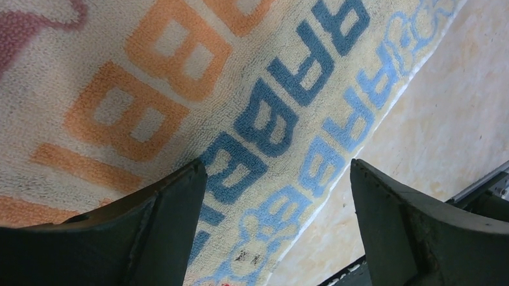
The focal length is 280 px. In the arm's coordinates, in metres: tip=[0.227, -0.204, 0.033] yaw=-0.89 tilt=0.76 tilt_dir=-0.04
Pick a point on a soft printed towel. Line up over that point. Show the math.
Soft printed towel: at (244, 71)
Spot straight below the gripper: (253, 150)
Gap right in the image ≈ -0.005 m
Gap up in the image ≈ 0.048 m
Image right, in the arm's axes = (cos(yaw), sin(yaw)) = (cos(-0.89), sin(-0.89)) = (0.629, -0.777)
Image up, in the arm's axes = (-sin(yaw), cos(yaw)) = (0.777, 0.629)
Move = gap right × image right + gap up × image up = -0.005 × (0.629, -0.777) + 0.048 × (0.777, 0.629) = (0.034, 0.034) m
New position = tip + move = (0.227, -0.204) + (0.034, 0.034) = (0.261, -0.170) m
Distance to move = √(0.034² + 0.034²) = 0.048 m
Already lined up (within 0.02 m)? 0.048 ≥ 0.02, so no
